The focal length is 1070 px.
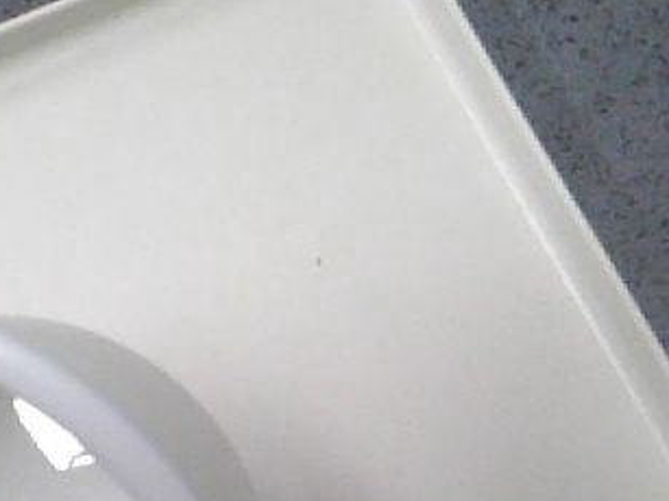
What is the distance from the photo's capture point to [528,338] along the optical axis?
0.309m

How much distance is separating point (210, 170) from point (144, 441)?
0.221 metres

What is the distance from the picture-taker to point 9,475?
0.577ft

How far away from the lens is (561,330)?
31.1 cm

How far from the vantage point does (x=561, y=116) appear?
33.5cm

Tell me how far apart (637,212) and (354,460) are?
0.114 m

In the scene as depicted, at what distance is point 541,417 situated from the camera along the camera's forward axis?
303mm

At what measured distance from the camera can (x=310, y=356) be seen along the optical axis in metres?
0.300

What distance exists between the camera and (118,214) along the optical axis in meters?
0.306

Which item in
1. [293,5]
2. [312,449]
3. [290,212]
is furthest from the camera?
[293,5]

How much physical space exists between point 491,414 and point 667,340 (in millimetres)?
58

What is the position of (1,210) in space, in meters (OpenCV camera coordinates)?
(-0.096, -0.012, 0.303)

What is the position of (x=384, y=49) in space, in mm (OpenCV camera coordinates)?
(15, -61, 333)

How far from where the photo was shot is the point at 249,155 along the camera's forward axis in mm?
317

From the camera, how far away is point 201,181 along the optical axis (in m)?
0.313

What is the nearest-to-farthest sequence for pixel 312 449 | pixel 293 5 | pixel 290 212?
pixel 312 449
pixel 290 212
pixel 293 5

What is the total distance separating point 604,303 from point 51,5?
181 mm

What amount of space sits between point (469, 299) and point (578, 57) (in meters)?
0.087

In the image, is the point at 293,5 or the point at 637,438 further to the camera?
the point at 293,5

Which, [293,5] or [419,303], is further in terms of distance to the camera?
[293,5]

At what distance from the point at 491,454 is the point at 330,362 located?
5.1 cm

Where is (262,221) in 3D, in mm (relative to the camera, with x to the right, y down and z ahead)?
(-21, -9, 311)

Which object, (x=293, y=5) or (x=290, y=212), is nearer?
(x=290, y=212)
